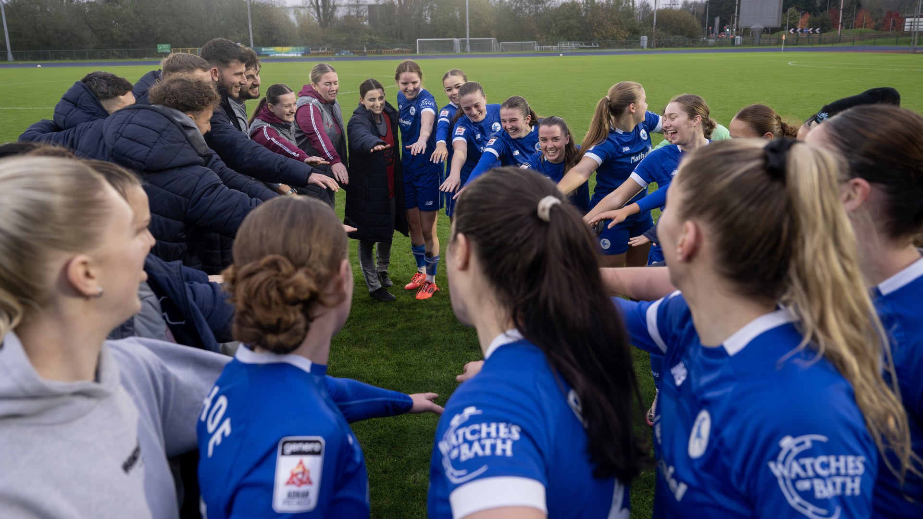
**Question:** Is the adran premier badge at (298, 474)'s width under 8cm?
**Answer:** yes

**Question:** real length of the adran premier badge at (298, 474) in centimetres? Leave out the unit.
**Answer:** 10.5

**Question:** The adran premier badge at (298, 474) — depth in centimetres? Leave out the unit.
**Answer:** 88.0

